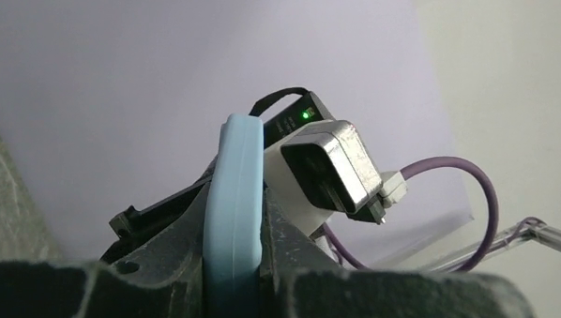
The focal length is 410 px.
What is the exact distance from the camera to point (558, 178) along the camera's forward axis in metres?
1.085

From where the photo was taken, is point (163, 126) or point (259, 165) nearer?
point (259, 165)

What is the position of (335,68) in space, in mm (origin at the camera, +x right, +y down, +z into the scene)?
(116, -195, 866)

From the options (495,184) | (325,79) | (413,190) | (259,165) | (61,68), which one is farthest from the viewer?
(495,184)

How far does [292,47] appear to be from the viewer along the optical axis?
0.833 meters

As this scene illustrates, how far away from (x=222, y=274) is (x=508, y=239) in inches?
37.91

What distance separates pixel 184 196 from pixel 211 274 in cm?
15.2

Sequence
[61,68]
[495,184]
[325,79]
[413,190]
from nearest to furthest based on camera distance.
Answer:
[61,68], [325,79], [413,190], [495,184]

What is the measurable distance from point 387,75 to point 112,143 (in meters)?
0.602

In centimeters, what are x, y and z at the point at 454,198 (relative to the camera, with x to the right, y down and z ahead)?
(42.2, 9.5, 100.8)

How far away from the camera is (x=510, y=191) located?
106.4 cm

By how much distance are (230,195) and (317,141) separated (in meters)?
0.102

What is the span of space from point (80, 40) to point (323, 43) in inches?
19.14

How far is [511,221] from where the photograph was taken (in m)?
1.080

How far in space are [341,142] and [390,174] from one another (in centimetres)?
4.1

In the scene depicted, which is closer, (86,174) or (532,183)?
(86,174)

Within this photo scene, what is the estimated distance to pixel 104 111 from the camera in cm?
78.0

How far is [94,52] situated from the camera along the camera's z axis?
2.496ft

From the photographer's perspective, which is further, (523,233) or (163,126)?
(523,233)

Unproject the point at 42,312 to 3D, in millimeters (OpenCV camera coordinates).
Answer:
(-19, 12, 32)

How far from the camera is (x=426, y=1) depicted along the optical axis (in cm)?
92.5

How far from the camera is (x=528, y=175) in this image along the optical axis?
41.96 inches

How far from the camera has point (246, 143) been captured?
4.52 inches
